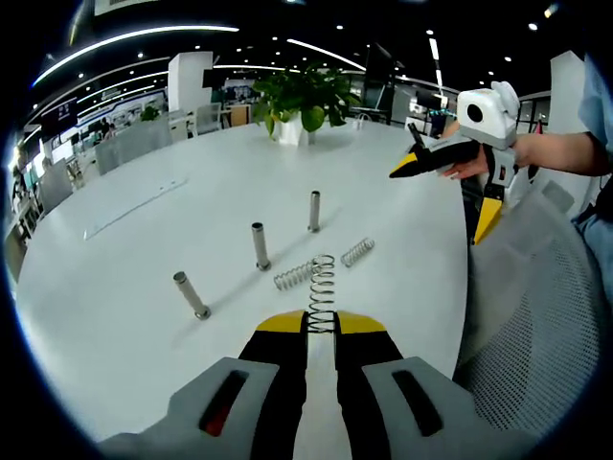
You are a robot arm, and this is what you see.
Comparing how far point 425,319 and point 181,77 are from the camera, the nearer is point 425,319.
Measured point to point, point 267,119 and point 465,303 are 73.2 centimeters apart.
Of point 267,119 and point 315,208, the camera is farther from point 267,119.
